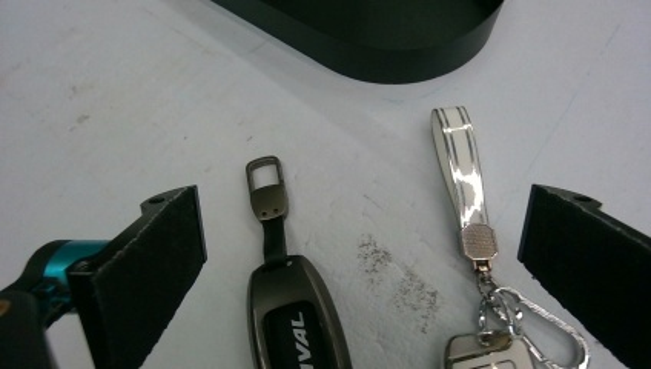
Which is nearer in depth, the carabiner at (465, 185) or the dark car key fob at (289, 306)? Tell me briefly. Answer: Should be the dark car key fob.
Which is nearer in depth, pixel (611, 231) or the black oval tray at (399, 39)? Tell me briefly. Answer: Should be pixel (611, 231).
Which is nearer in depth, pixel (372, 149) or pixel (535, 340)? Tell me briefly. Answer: Should be pixel (535, 340).
